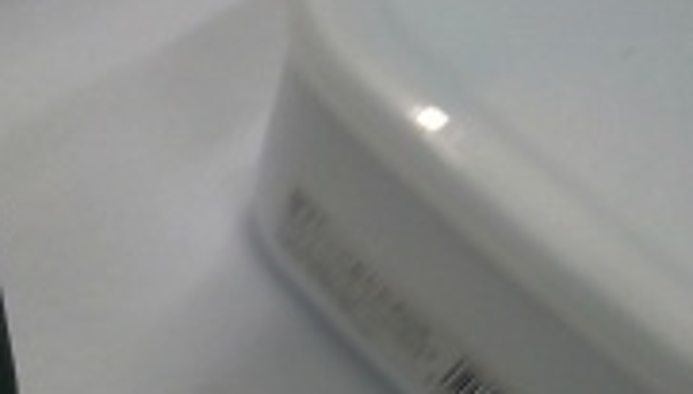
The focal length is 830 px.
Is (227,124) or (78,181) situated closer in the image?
(78,181)

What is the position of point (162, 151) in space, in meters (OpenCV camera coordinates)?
(-0.041, -0.010, 0.184)

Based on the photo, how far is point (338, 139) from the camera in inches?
5.27

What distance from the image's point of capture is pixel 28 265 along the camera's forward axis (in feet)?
0.518

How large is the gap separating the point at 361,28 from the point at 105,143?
0.076m

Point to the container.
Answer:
[622, 151]

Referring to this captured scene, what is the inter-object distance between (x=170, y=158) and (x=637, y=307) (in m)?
0.107

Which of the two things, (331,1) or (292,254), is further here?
(292,254)

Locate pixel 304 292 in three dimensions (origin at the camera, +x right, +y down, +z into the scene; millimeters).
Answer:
(-9, 20, 169)

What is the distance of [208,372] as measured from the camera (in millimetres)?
155

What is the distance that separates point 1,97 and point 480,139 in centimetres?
11.1

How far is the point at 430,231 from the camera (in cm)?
13.4

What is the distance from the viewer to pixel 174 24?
20.9cm

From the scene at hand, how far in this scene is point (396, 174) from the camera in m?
0.129

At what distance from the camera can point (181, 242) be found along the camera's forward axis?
171mm

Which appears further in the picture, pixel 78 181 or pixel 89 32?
pixel 89 32

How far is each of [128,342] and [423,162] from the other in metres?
0.069

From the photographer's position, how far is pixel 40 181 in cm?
17.0
